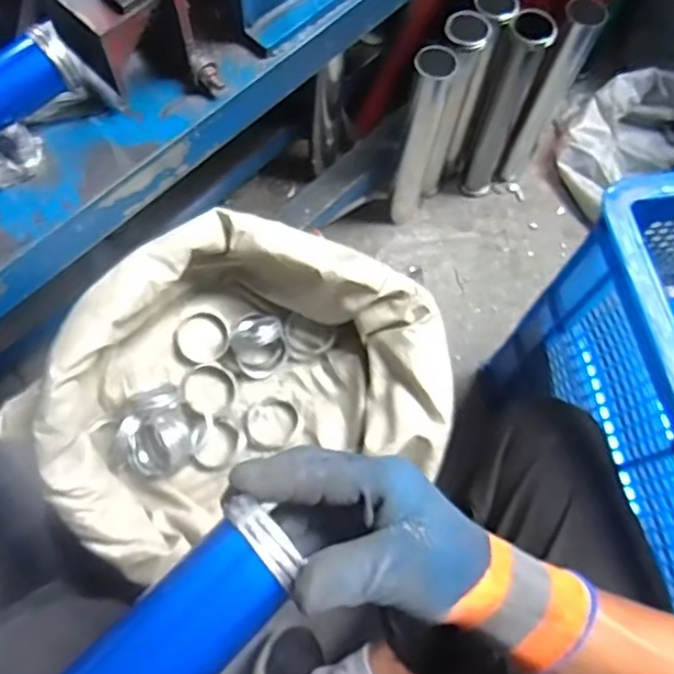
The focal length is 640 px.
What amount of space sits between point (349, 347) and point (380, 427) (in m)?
0.10

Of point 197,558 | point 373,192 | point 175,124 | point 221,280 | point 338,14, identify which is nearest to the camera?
point 197,558

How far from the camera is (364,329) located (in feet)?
2.15

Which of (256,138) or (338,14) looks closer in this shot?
(338,14)

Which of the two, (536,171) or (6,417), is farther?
(536,171)

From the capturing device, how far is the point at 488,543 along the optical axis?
37.0 cm

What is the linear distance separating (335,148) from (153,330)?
514 millimetres

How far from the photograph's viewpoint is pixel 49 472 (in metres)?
0.55

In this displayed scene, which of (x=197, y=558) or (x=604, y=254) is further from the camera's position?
(x=604, y=254)

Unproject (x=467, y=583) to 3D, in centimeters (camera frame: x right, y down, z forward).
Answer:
(6.6, 12.6, 34.6)

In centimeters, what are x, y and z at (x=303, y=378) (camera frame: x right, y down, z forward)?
(-3.9, 4.3, 70.9)

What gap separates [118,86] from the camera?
539mm

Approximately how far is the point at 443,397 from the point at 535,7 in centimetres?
55.6

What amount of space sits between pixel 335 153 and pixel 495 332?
394mm

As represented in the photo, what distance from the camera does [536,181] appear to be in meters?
1.12

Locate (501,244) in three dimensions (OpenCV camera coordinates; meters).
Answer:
(0.276, -0.160, 1.100)

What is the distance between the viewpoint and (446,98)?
34.43 inches

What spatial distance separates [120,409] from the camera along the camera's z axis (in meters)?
0.68

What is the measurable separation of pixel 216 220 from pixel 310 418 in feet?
0.74

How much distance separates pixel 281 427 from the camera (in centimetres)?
68.8

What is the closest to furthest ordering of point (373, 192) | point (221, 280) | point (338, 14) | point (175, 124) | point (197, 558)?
point (197, 558), point (175, 124), point (338, 14), point (221, 280), point (373, 192)

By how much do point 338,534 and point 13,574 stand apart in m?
0.70

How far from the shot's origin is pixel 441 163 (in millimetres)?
1063
